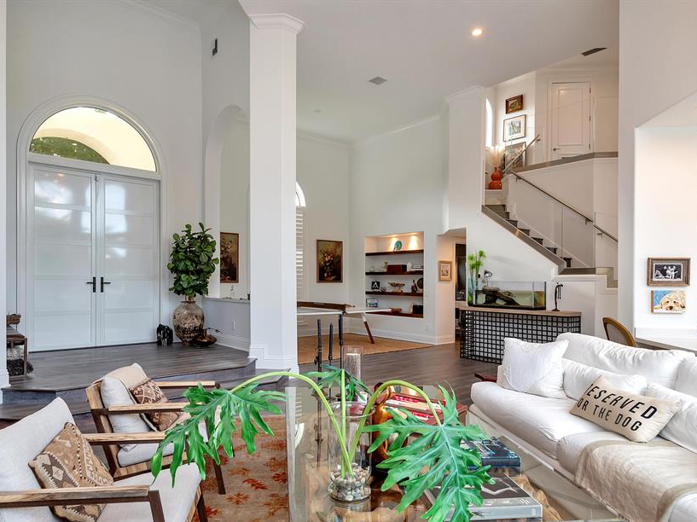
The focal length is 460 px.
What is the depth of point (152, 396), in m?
3.035
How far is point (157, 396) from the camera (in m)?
3.035
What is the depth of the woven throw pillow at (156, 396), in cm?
310.0
